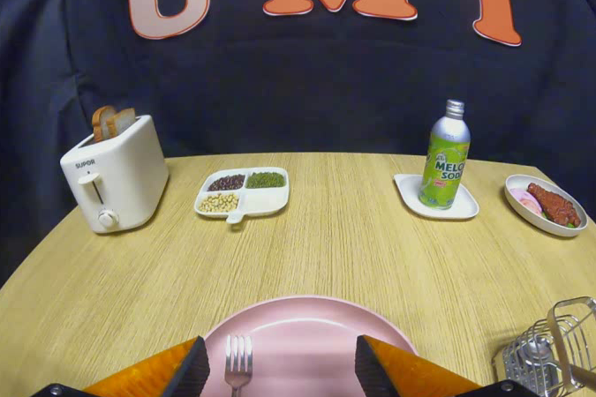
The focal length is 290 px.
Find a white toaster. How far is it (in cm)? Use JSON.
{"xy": [113, 168], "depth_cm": 34.3}
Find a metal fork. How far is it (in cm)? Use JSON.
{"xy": [238, 342], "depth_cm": 25.0}
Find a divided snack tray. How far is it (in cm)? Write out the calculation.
Location: (262, 201)
Edges: (195, 198), (289, 192)
Size in pixels = √((289 − 195)² + (198 − 192)²) = 94 px
Actual size ≈ 15.7 cm
Distance from the camera = focal length × actual size / size in pixels = 290 × 15.7 / 94 = 48.4 cm
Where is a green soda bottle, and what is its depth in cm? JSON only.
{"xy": [450, 138], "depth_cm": 33.7}
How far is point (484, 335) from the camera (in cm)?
23.1
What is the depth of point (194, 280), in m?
0.33
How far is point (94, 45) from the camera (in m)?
0.53
